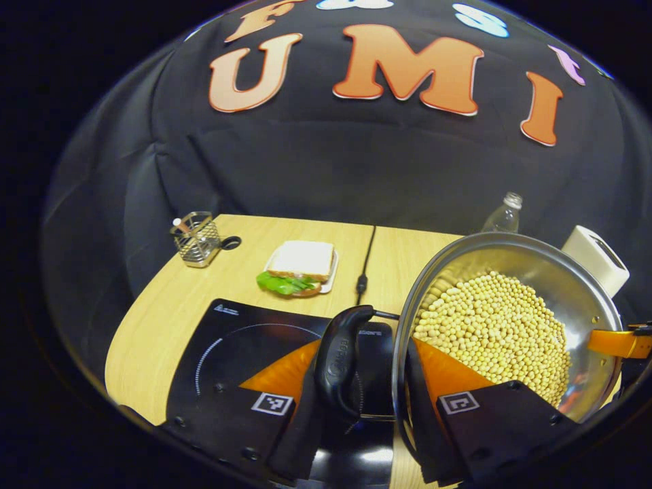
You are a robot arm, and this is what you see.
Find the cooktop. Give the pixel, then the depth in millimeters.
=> (229, 339), 247 mm
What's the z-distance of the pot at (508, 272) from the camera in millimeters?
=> Roughly 191 mm.
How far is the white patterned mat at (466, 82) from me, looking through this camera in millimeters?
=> This photo doesn't show any white patterned mat.
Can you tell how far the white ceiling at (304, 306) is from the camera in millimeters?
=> No white ceiling in view, so I can't say.
